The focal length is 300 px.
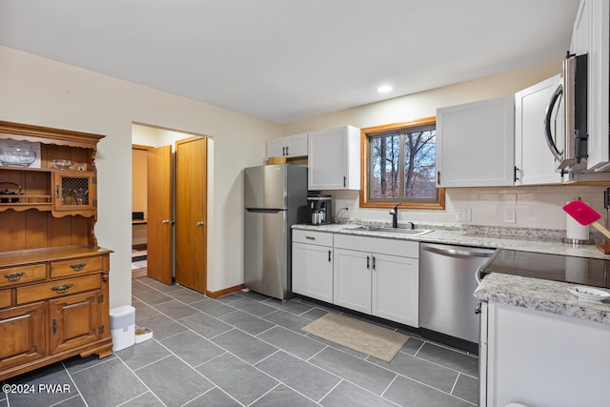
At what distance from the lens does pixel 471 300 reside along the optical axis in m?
2.40

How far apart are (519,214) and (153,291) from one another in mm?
4447

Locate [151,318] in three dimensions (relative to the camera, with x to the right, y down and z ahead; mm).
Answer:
(-1645, 1232, 3168)

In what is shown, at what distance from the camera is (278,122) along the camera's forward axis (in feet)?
15.3

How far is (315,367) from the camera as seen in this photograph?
226 centimetres

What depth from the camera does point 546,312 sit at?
95cm

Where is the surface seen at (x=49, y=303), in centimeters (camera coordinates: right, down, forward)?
(-184, 72, 213)

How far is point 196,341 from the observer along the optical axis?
2.67m

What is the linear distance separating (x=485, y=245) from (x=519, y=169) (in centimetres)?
72

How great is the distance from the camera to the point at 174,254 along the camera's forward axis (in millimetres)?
4457

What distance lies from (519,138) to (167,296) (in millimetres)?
4223

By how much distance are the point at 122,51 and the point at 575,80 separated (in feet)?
9.49

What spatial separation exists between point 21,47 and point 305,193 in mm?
2951

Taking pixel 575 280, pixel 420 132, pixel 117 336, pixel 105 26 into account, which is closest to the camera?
pixel 575 280

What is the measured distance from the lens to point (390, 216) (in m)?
3.59

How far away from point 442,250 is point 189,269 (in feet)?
10.9

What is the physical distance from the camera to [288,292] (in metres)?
3.71

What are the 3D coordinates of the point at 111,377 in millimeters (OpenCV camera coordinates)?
(-1393, 1252, 2129)

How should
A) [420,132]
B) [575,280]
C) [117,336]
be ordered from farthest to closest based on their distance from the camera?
[420,132] → [117,336] → [575,280]

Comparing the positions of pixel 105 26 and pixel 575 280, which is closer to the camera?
pixel 575 280

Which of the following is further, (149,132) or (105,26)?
(149,132)

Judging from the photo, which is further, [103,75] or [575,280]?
[103,75]

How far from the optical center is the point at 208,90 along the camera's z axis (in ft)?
10.7
